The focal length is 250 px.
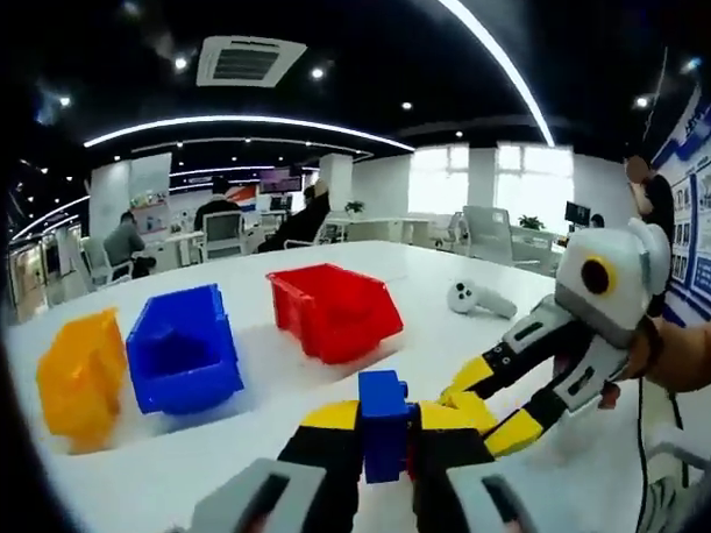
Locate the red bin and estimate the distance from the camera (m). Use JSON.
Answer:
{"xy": [335, 308], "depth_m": 0.388}

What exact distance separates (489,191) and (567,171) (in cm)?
142.1

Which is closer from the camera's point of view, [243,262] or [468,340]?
[468,340]

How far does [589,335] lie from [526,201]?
4.018 meters

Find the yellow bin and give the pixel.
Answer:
(80,375)

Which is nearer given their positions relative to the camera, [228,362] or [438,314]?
[228,362]

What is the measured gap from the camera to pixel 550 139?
8.043ft

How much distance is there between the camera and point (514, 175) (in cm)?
317.0

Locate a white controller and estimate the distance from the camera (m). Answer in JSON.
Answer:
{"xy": [478, 298], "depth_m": 0.396}

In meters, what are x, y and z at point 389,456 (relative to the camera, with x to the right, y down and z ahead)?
(0.013, 0.085, 0.086)

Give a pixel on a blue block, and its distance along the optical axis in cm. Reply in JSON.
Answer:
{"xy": [383, 424], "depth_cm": 8.8}

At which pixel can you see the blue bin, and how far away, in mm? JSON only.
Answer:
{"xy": [182, 346], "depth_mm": 267}

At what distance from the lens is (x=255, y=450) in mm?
148

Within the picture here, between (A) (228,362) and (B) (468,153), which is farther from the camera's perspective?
(B) (468,153)

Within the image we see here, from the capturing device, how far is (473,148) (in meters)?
3.616

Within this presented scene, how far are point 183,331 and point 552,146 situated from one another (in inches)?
175.37

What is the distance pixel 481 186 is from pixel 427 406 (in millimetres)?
4325

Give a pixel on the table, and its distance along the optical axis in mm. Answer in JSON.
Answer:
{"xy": [222, 456], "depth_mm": 135}

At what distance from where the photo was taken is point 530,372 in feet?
0.749

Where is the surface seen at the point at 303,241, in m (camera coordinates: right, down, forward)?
(-0.449, -0.217, 2.090)

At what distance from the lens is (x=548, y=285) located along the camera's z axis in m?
0.570

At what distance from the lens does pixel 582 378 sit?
0.094 m

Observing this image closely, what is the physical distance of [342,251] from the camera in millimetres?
979
